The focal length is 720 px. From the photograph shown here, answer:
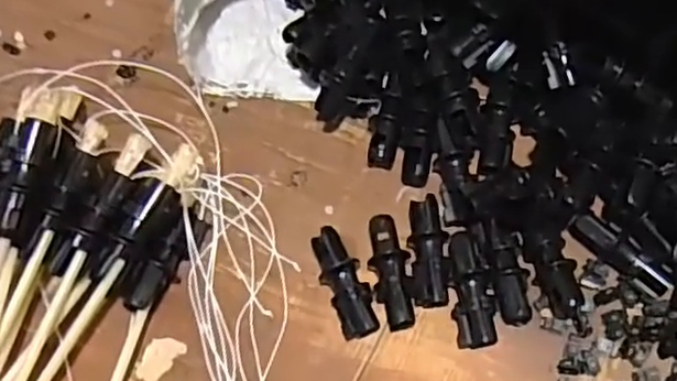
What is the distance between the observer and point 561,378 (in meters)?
0.39

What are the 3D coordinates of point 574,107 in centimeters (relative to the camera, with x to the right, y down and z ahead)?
(14.3, -5.0, 42.7)

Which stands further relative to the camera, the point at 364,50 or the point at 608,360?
the point at 364,50

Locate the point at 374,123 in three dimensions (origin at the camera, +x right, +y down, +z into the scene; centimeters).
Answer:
(2.4, -4.2, 46.0)

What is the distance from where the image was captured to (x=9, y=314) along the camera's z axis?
0.42 metres

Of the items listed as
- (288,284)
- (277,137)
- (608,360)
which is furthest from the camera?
(277,137)

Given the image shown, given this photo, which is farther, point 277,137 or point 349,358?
point 277,137

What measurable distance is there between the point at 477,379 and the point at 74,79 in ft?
0.98

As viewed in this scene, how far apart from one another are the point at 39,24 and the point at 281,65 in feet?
0.56

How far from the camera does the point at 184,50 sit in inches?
17.86

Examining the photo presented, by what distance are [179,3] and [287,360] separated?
21.6 cm

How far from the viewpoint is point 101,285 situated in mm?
429

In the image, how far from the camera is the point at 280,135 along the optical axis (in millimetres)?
478

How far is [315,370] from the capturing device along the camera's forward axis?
1.352 feet

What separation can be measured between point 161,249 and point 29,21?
0.682 ft

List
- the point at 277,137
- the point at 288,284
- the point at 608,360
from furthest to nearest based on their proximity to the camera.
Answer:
the point at 277,137 → the point at 288,284 → the point at 608,360

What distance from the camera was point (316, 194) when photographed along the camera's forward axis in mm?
459

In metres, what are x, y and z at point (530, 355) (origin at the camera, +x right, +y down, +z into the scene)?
(0.111, 0.096, 0.402)

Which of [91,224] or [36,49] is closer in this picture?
[91,224]

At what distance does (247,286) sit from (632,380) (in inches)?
9.12

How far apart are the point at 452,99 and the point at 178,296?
202mm

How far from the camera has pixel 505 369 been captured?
0.40 metres

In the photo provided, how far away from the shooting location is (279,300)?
431mm
